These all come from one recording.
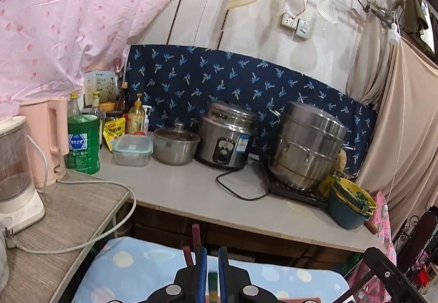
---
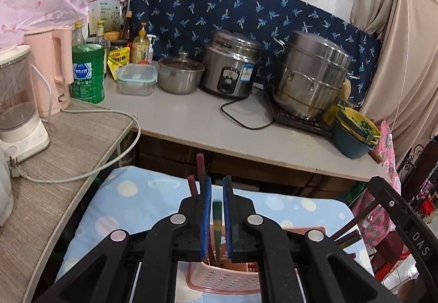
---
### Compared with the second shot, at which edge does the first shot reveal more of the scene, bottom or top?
Top.

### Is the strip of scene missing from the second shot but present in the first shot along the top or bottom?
Top.

